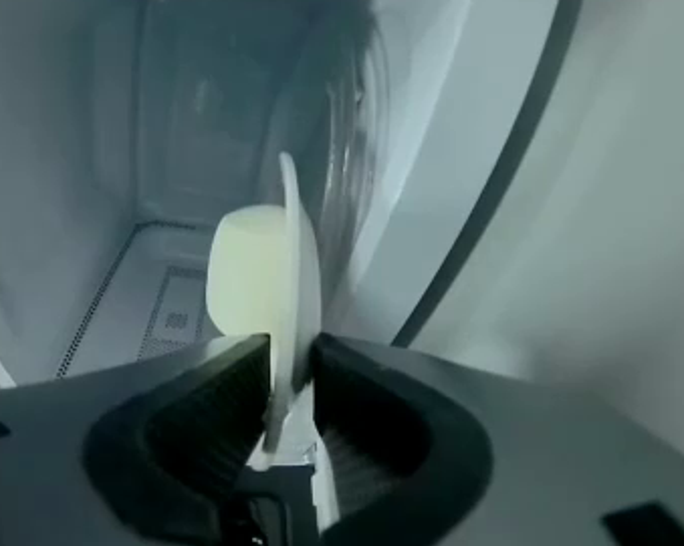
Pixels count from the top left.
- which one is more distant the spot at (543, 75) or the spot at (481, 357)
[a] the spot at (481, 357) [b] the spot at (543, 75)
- [a] the spot at (481, 357)
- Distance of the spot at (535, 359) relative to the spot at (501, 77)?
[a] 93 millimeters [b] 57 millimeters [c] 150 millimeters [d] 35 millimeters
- [a] 93 millimeters
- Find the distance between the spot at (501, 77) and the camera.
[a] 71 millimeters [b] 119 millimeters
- [a] 71 millimeters
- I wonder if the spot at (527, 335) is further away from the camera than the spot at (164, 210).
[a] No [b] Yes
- [a] No
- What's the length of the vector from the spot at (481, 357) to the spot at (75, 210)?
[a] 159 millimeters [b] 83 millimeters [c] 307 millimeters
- [c] 307 millimeters
